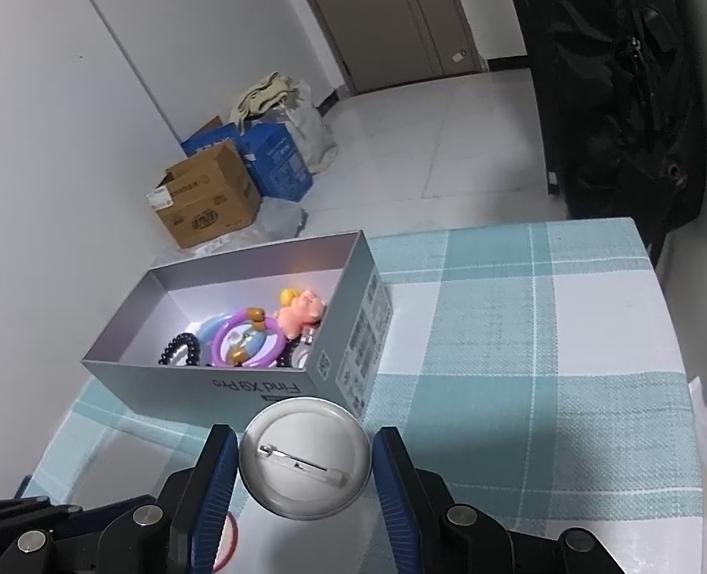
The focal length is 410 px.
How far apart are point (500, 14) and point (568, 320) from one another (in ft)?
7.464

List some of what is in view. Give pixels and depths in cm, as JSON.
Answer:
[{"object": "grey box", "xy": [230, 389], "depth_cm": 17.8}, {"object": "silver pin badge", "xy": [304, 456], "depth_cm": 11.3}]

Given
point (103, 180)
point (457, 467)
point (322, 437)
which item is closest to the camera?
point (322, 437)

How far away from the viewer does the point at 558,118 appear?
38.0 cm

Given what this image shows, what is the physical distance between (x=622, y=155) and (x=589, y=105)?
56 mm

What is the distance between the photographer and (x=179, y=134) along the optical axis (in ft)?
4.127

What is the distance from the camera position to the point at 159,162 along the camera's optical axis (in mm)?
1178

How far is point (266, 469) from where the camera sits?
109mm

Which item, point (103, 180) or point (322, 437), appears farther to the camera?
point (103, 180)

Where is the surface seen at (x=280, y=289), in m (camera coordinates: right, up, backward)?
(-0.048, -0.001, -0.266)

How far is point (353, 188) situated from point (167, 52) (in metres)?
0.857

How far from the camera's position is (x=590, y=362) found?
17.5cm

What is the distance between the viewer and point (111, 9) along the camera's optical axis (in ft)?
3.083

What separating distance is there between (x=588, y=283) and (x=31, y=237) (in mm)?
1109

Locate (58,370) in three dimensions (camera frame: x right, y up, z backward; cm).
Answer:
(-76.5, -20.1, -83.3)

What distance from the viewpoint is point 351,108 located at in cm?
218.0

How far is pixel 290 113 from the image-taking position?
137.7cm

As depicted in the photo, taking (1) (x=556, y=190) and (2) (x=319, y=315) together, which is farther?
(1) (x=556, y=190)
